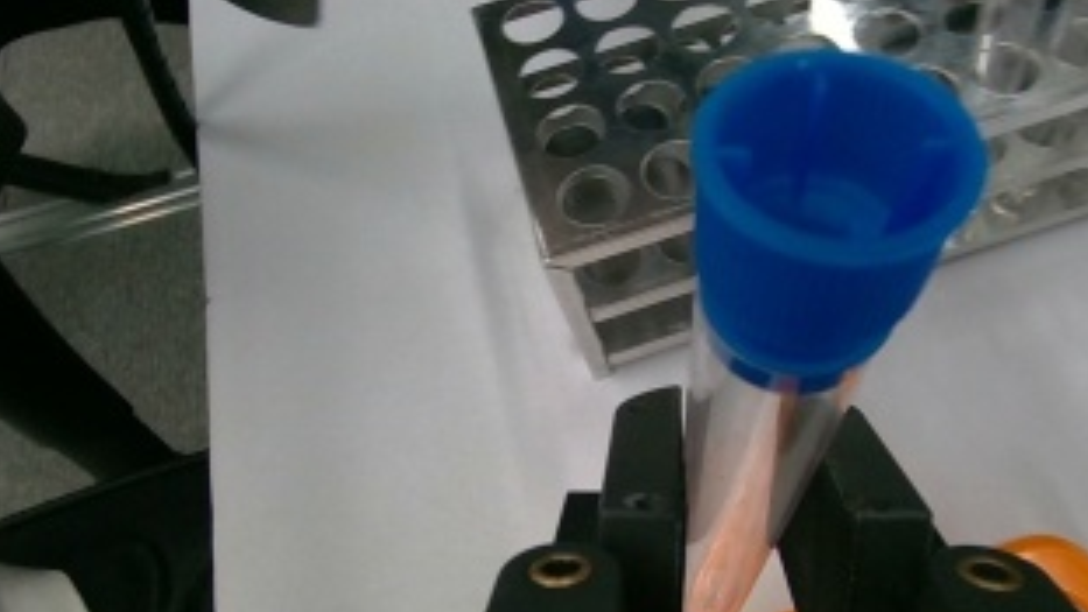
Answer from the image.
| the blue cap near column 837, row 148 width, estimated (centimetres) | 1.5 |
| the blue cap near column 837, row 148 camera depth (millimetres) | 49 |
